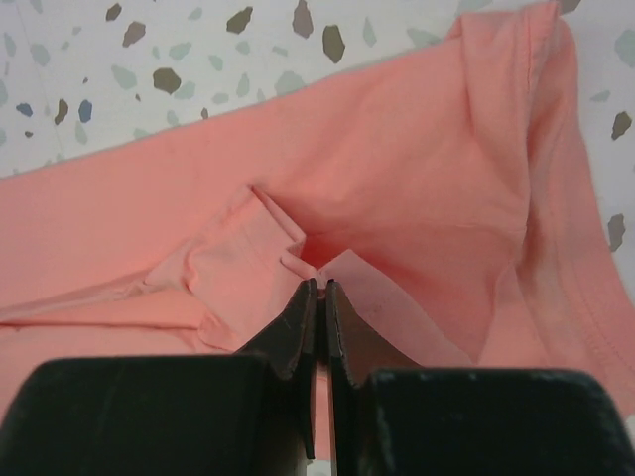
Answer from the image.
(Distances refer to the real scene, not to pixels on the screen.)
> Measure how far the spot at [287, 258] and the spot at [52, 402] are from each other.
Close to 6.6 in.
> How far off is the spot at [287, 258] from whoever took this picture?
Somewhere near 7.9 in.
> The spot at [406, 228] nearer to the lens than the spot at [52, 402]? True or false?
False.
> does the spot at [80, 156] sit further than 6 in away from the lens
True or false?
True.
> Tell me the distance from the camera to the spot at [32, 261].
It's about 12.2 in away.
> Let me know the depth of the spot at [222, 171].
The camera is 9.8 in from the spot at [222, 171].
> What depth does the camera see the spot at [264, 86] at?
The camera is 9.2 in from the spot at [264, 86].
